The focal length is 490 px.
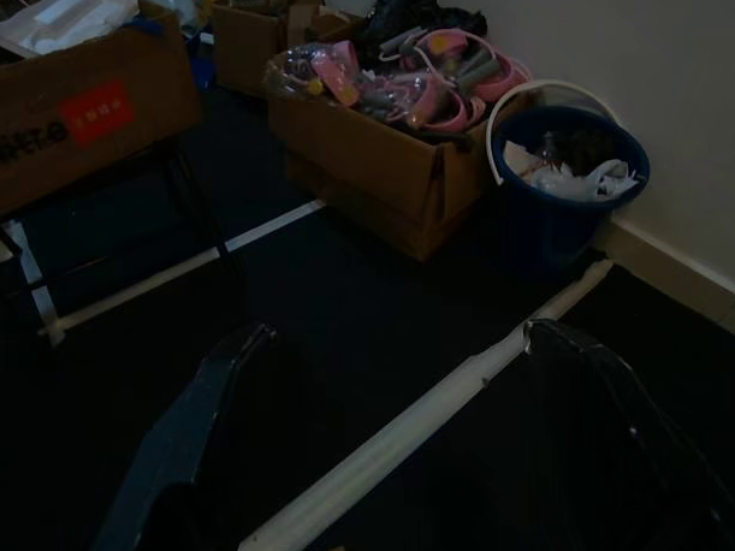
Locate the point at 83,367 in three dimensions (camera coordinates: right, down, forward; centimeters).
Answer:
(-55.6, 18.0, 96.8)

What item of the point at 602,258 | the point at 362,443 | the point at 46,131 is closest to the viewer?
the point at 46,131

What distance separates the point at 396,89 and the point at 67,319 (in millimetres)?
836

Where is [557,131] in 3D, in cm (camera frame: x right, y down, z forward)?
(38.8, -29.4, 100.6)

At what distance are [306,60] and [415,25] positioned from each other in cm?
29.9

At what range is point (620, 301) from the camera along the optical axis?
103.7 centimetres

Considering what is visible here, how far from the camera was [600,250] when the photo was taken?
3.716 ft

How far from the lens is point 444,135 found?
92.1 centimetres

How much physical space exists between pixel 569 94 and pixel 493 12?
10.34 inches

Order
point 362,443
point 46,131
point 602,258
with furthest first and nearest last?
point 602,258, point 362,443, point 46,131

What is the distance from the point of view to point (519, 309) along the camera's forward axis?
3.367 ft

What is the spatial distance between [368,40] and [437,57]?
229 mm

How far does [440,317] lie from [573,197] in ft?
1.120

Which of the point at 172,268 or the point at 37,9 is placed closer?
the point at 37,9

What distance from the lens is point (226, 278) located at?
112.1 cm

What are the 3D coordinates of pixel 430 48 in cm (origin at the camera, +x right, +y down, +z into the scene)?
(12.5, -45.3, 98.5)

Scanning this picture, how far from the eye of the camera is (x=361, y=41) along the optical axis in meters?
1.158

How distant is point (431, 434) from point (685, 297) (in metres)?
0.618

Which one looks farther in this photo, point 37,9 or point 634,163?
point 634,163

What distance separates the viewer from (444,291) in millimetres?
1065

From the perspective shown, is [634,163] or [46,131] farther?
[634,163]

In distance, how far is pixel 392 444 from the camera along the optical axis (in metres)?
0.851

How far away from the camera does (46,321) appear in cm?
104.2
